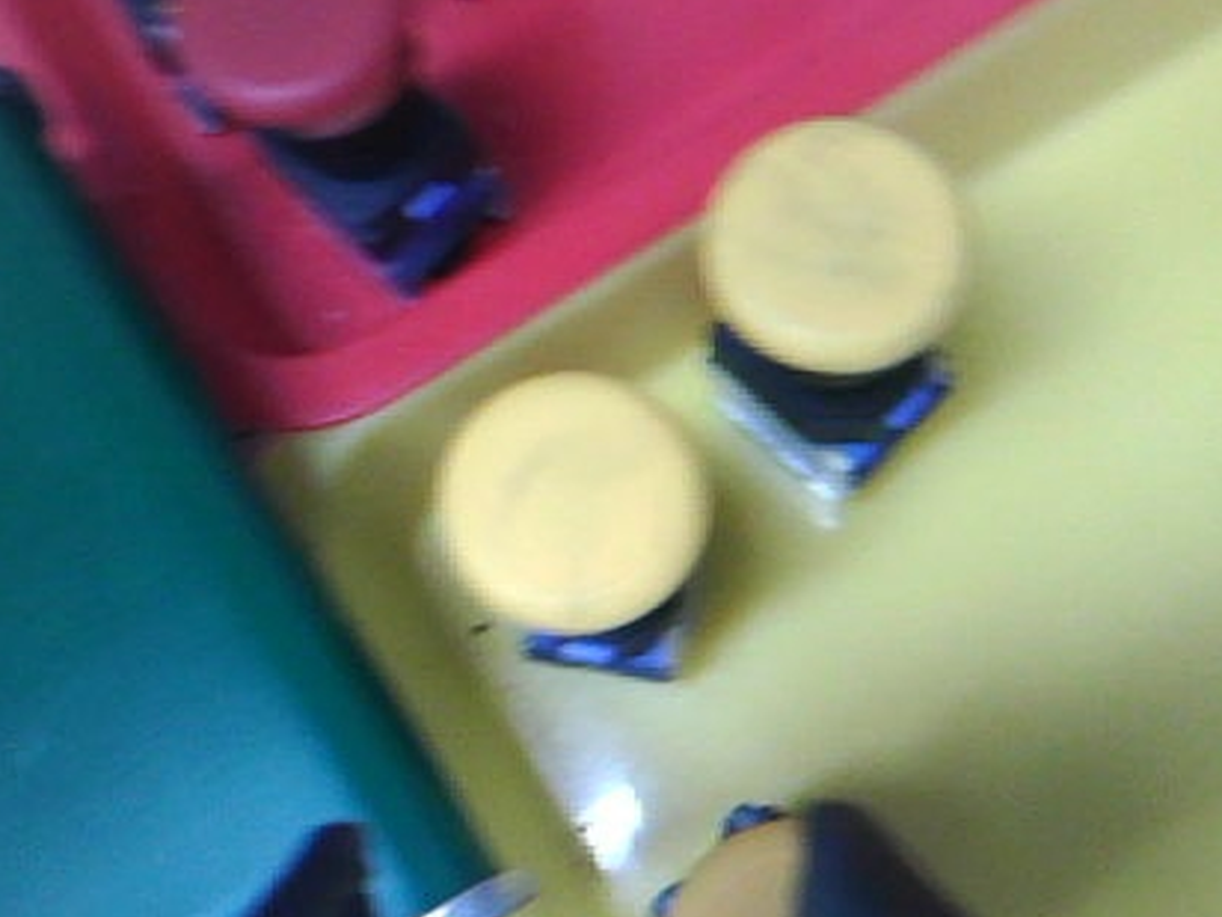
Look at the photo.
1. I'm about to grab the yellow button @ (834, 265). How wide is it?
a: 3.7 centimeters b: 7.2 centimeters
a: 3.7 centimeters
2. Depth to the yellow button @ (834, 265), please.
a: 69.5 centimeters b: 31.1 centimeters c: 20.8 centimeters d: 46.5 centimeters
c: 20.8 centimeters
